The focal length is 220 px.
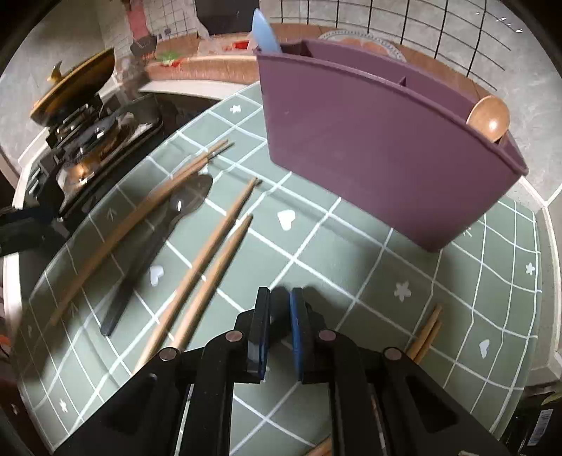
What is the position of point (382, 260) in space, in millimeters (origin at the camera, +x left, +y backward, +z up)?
(-73, -141, -16)

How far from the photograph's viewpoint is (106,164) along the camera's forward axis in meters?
0.198

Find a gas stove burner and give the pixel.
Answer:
(84, 140)

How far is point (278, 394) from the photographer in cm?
10.2

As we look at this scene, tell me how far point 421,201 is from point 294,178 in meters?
0.106

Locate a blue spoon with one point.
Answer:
(265, 33)

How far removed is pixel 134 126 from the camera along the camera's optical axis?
24.6cm

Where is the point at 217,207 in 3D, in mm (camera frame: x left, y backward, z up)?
(51, -169, 25)

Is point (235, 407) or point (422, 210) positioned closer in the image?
point (235, 407)

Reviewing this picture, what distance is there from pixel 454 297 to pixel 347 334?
0.095 meters

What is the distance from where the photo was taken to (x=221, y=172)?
7.43 inches

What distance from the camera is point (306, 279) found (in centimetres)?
13.8

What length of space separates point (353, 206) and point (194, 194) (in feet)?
0.442

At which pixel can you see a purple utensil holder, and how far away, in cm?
(379, 150), 11.3 cm

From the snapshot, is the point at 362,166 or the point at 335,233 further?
the point at 335,233

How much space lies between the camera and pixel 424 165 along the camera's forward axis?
0.098m

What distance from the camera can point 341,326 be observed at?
12.2 cm

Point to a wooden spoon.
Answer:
[489,117]

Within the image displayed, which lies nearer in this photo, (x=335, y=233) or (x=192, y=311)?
(x=192, y=311)

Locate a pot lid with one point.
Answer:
(73,84)

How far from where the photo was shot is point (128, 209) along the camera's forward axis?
0.172 metres

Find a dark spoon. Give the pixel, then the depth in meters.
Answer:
(158, 241), 0.155 meters

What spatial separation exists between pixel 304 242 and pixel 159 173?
0.162 m
